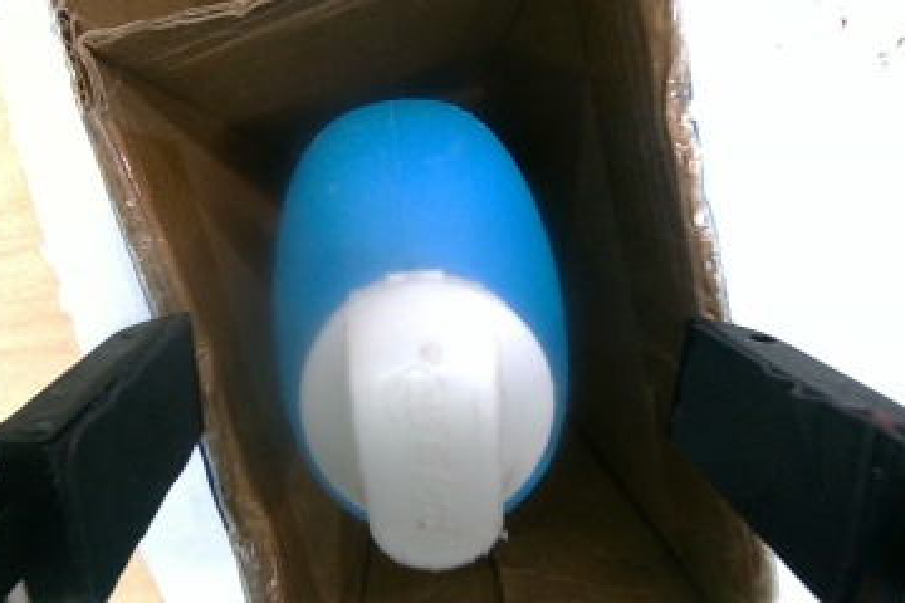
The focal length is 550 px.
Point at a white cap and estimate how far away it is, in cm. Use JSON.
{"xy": [426, 395], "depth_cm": 6.3}
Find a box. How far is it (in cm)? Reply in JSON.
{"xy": [214, 81], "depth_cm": 12.5}
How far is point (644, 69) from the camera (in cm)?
9.4
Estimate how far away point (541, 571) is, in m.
0.15
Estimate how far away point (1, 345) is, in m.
0.30
